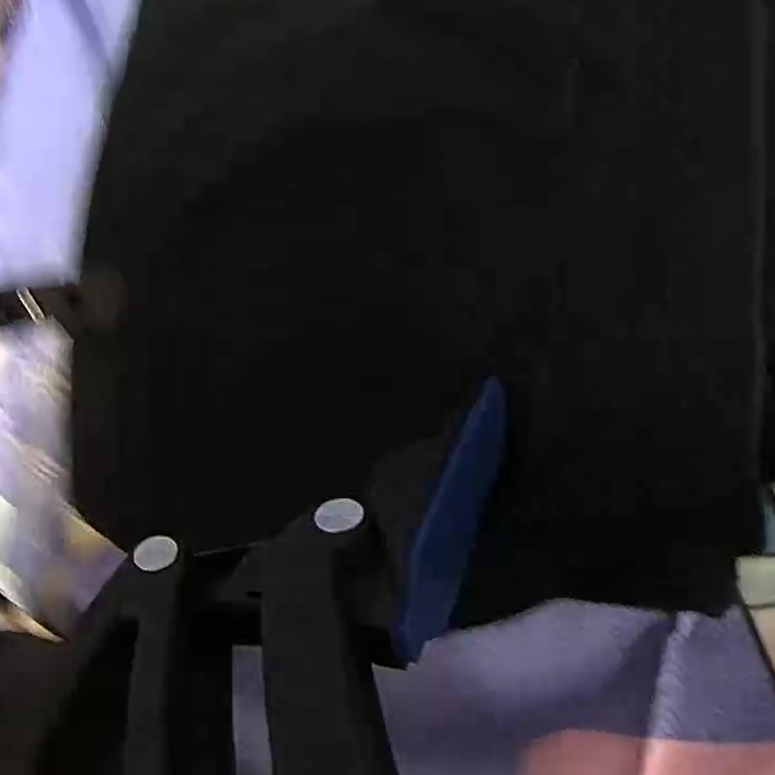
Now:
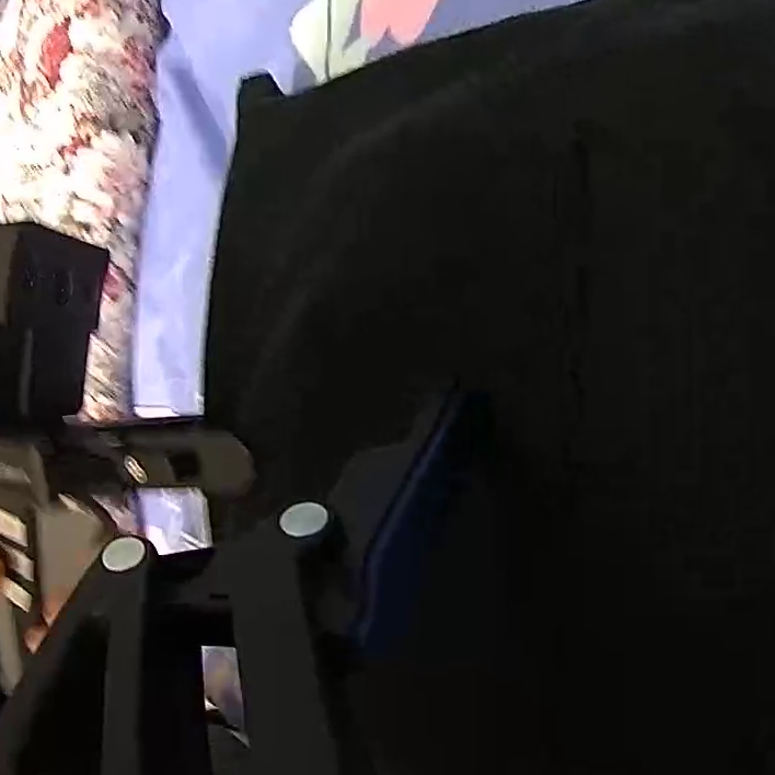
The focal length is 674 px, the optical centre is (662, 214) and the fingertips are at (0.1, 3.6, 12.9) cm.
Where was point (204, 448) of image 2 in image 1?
[85, 290]
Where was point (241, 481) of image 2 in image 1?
[114, 311]
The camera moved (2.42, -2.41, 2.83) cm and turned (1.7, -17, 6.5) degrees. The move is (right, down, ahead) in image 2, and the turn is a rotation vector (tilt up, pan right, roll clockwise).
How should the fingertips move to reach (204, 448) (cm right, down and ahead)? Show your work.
Match in image 1: (85, 290)
Lens distortion: too large to triangulate
Estimated depth ≈ 15.7 cm
Right of the camera ≈ -13.6 cm
Down from the camera ≈ 7.0 cm
Offset = (right, down, depth) − fingertips = (-13.6, 7.0, 15.7) − (0.1, 3.6, 12.9) = (-13.7, 3.4, 2.8) cm
Would closing now pinch that exact spot? no
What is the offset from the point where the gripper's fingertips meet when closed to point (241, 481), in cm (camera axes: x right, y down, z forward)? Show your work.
Match in image 1: (114, 311)
Lens distortion: too large to triangulate
Estimated depth ≈ 16.4 cm
Right of the camera ≈ -12.8 cm
Down from the camera ≈ 8.1 cm
Offset = (right, down, depth) − fingertips = (-12.8, 8.1, 16.4) − (0.1, 3.6, 12.9) = (-12.9, 4.5, 3.5) cm
Would closing now pinch that exact spot? no
